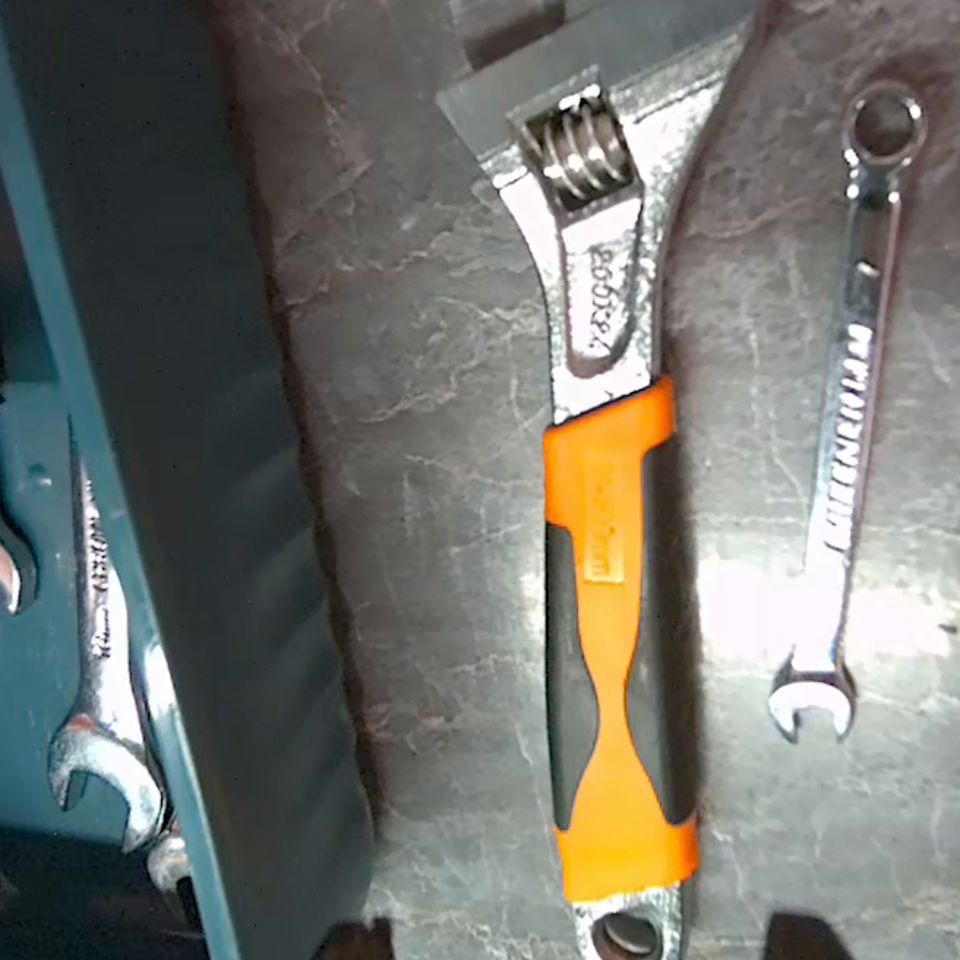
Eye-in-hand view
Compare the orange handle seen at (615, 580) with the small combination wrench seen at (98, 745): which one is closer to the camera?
The orange handle, by the look of it.
